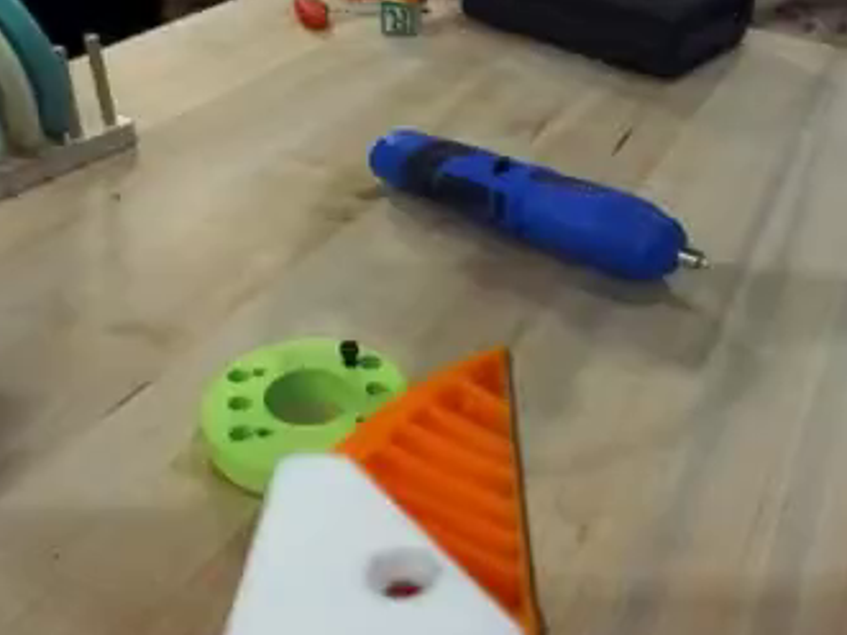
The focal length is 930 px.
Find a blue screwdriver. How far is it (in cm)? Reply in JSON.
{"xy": [589, 224], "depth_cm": 51.5}
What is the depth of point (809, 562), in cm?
37.4
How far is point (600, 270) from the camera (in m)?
0.534
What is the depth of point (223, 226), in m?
0.547
